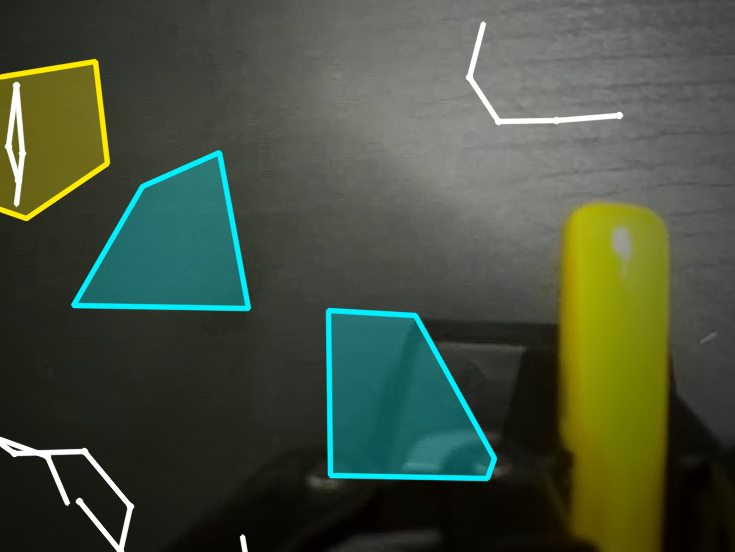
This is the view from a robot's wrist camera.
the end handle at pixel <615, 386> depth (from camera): 147 mm
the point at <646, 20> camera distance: 269 mm
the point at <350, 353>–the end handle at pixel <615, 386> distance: 132 mm
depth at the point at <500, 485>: 123 mm
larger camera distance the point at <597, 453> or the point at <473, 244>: the point at <473, 244>
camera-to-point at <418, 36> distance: 273 mm
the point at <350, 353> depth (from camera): 274 mm
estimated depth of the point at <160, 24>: 277 mm
